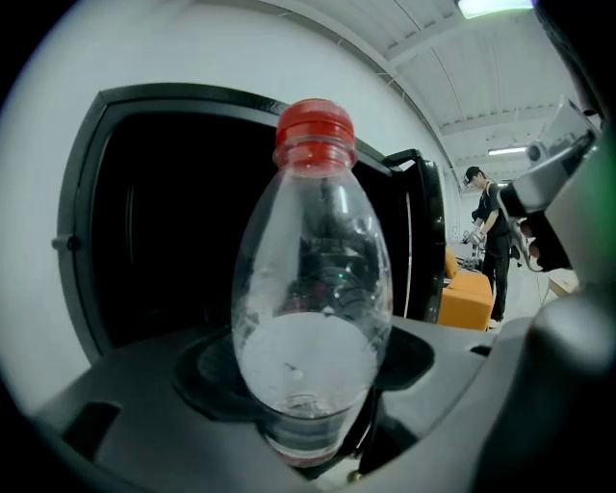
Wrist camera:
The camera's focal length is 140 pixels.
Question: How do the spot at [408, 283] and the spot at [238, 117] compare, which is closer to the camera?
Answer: The spot at [238, 117], I think.

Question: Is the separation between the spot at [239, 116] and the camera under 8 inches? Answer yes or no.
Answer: yes

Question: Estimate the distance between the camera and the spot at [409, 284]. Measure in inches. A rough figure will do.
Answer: The camera is 8 inches from the spot at [409, 284].

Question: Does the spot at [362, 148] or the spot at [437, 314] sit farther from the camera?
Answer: That's the spot at [437, 314].

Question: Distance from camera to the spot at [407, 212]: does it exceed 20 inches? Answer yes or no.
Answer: no

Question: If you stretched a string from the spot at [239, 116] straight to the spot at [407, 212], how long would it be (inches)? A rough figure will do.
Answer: I get 10 inches.

